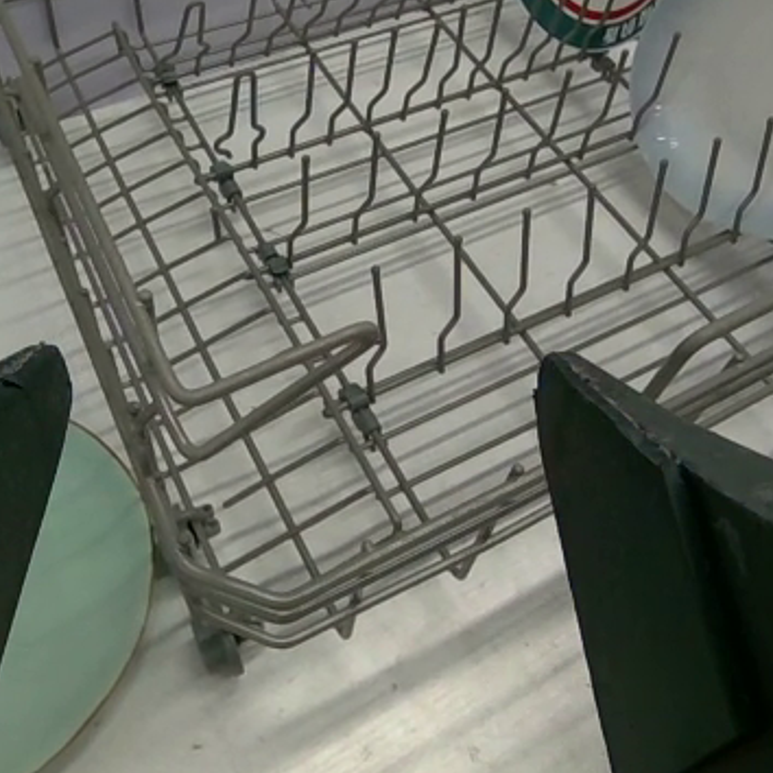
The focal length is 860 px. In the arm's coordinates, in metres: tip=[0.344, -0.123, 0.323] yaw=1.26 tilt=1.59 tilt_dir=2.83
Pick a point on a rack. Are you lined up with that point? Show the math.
Rack: pixel (333, 193)
Where the gripper would land if lowered vertically: (289, 755)
Error right in the picture ≈ 0.019 m
Error up in the picture ≈ 0.341 m
Picture right, in the arm's axes = (cos(yaw), sin(yaw)) = (cos(1.26), sin(1.26)) = (0.306, 0.952)
Picture up, in the arm's axes = (-sin(yaw), cos(yaw)) = (-0.952, 0.306)
Move = error right × picture right + error up × picture up = 0.019 × (0.306, 0.952) + 0.341 × (-0.952, 0.306) = (-0.319, 0.122) m
Goal = tip + move = (0.344, -0.123) + (-0.319, 0.122) = (0.025, -0.001) m
Length of the move = √((-0.319)² + 0.122²) = 0.342 m
Lined up (within 0.02 m)? 0.342 ≥ 0.02, so no
